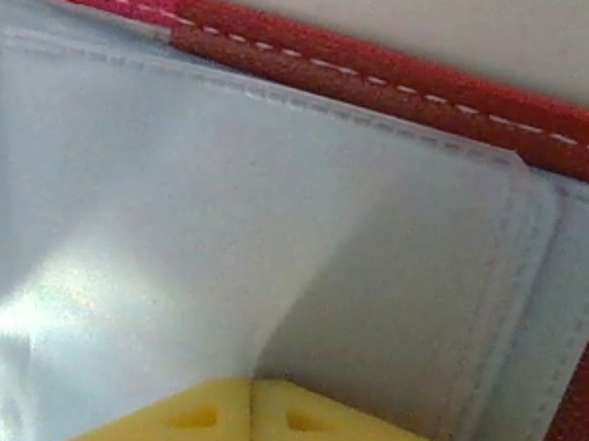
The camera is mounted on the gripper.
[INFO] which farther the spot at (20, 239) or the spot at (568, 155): spot at (20, 239)
